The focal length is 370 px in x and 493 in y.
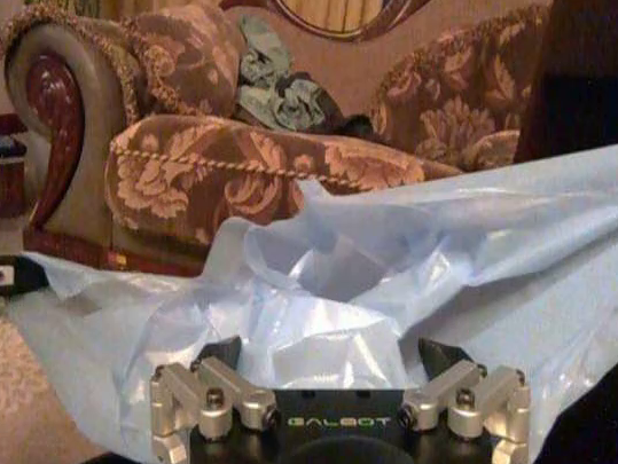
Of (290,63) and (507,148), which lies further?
(290,63)

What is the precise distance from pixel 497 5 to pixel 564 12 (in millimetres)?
1331

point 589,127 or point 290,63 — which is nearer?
point 589,127

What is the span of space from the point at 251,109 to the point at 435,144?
667mm

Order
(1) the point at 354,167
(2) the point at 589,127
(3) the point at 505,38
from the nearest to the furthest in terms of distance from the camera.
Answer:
(2) the point at 589,127 < (1) the point at 354,167 < (3) the point at 505,38

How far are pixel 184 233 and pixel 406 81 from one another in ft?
3.002

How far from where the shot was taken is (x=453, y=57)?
4.483 feet

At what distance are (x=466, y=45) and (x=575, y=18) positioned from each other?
1.056 m

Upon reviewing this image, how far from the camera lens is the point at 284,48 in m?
1.628

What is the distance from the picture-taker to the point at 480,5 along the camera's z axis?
1560 mm

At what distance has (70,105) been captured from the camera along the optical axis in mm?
944

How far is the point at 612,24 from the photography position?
349mm

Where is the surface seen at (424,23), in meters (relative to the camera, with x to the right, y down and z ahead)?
(0.502, -0.678, 1.597)

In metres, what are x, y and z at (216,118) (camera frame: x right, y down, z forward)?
(-0.267, -0.245, 1.068)

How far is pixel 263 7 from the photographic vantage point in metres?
1.658

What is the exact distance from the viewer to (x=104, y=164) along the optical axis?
976 millimetres

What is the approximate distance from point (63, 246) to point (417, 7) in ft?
4.969

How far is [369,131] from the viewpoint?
4.605 ft

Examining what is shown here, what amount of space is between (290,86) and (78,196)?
78.1 cm

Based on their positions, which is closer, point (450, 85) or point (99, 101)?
point (99, 101)

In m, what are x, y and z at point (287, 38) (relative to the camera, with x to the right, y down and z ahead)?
(-0.097, -0.650, 1.652)

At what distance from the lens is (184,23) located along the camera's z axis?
1067mm

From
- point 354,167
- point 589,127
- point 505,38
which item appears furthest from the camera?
point 505,38
